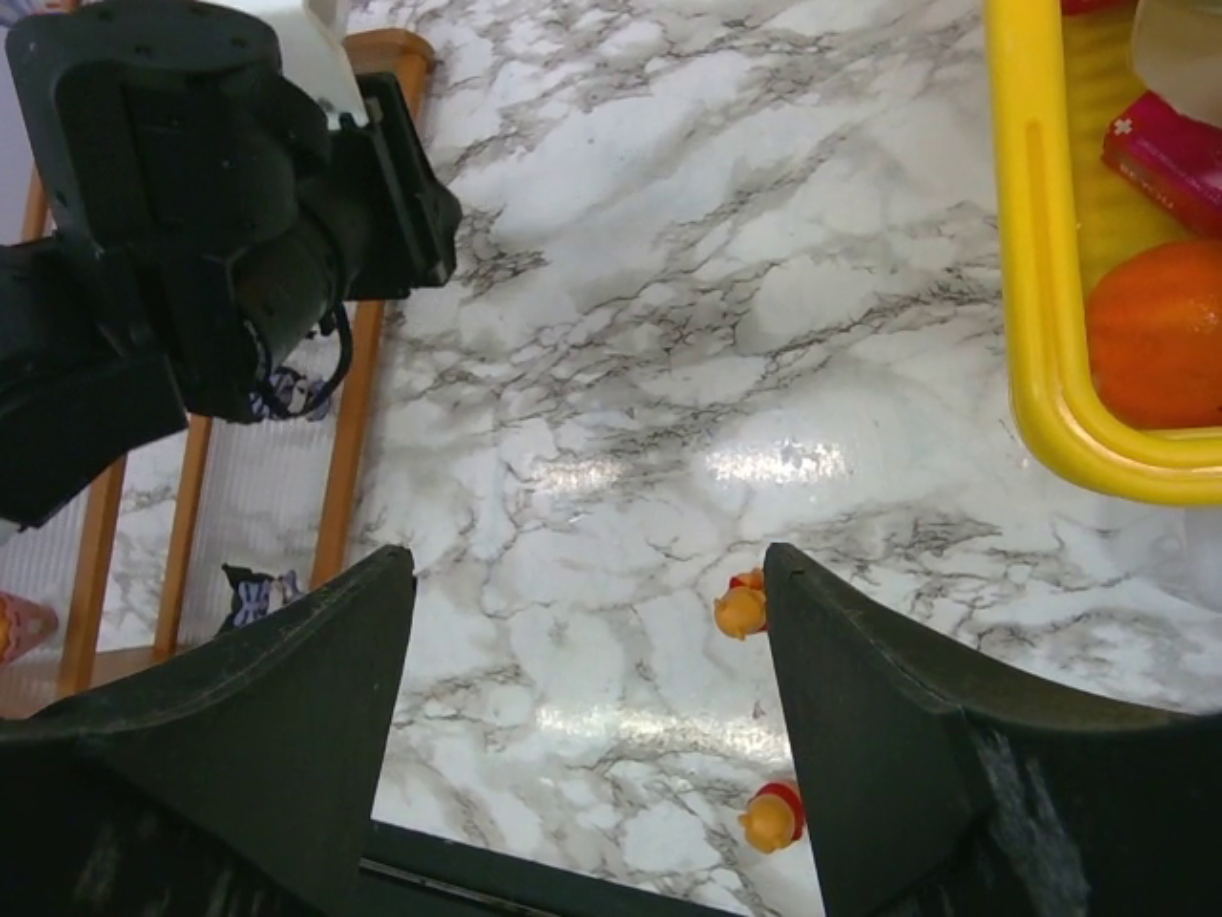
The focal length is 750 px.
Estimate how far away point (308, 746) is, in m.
0.097
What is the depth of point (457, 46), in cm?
54.0
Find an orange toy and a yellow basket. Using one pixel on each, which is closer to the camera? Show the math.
Orange toy: pixel (739, 612), depth ~ 36.7 cm
Yellow basket: pixel (1062, 262), depth ~ 14.2 cm
Compare the depths: 14.2 < 36.7
Closer: yellow basket
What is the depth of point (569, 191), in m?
0.484
